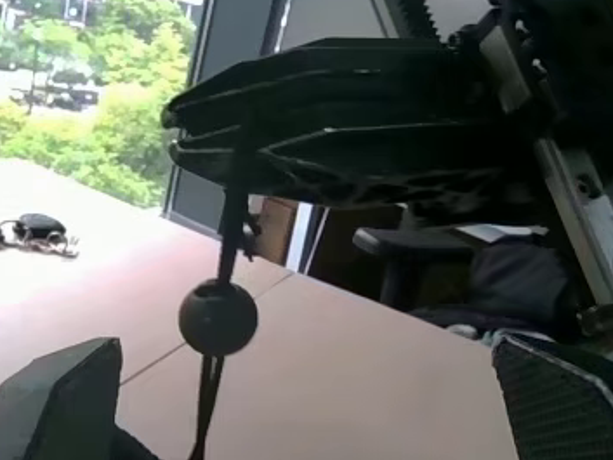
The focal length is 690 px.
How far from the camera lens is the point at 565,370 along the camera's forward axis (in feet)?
0.280

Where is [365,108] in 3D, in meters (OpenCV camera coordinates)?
(0.012, -0.025, 0.151)

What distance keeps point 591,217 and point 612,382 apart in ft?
0.277

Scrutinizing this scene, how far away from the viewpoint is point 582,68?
15.8 centimetres

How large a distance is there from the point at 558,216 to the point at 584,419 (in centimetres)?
9.0

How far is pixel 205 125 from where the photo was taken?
0.146 m

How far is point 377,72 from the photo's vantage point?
15.4cm

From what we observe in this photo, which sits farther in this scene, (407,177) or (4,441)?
(407,177)

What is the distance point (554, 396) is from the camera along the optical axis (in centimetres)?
8.7

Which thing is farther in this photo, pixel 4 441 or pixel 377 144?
pixel 377 144

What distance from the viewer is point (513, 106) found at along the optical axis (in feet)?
0.533

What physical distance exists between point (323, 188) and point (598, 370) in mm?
79

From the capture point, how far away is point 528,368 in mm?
95

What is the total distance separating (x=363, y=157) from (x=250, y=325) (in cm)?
4.5

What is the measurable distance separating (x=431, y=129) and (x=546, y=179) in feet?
0.097

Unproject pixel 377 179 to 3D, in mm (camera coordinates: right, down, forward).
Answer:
(15, -10, 149)

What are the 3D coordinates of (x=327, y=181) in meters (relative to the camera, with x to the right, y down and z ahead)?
(0.004, -0.010, 0.148)

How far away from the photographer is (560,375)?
0.086m

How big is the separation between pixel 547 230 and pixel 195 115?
0.286 ft

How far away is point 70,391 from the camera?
0.254 ft
